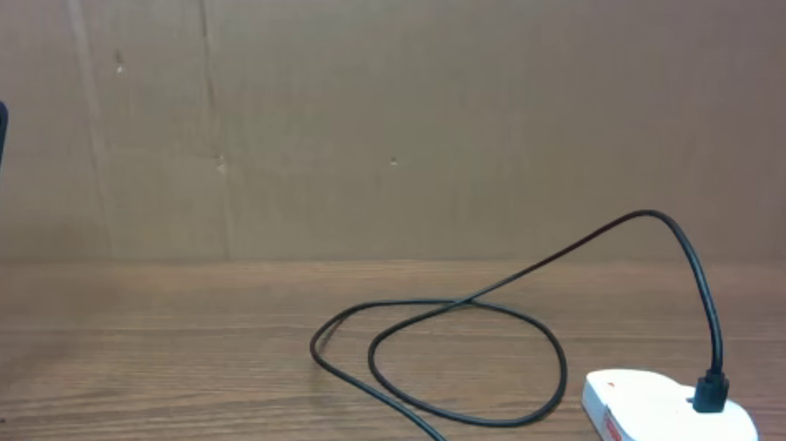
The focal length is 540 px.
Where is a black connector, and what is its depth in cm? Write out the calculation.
Pixel: (713, 385)
Edges: (710, 370), (710, 411)
Span in the image = 411 - 370 = 41 px
Actual span ≈ 2.3 cm
Depth = focal length × actual span / span in the image = 540 × 2.3 / 41 = 30.3 cm
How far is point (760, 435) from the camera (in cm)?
34.9
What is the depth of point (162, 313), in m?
0.54
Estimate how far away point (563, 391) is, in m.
0.40
